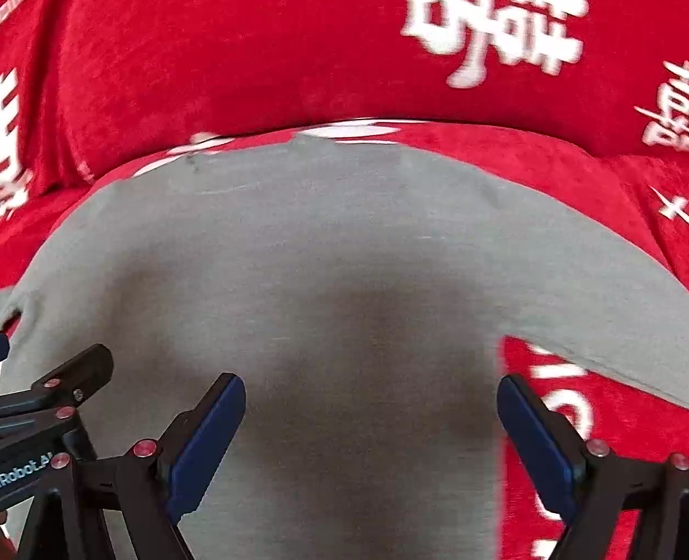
Is it the case that the spot at 326,74 lies farther from the camera than the spot at 463,532? Yes or no?
yes
Between the spot at 615,403 and the spot at 490,105, what's closest to the camera?
spot at 615,403
Is the spot at 285,131 at a shallower depth than the spot at 245,297? Yes or no?
no
How far is the spot at 285,131 to the spot at 647,382, in inches?
16.2
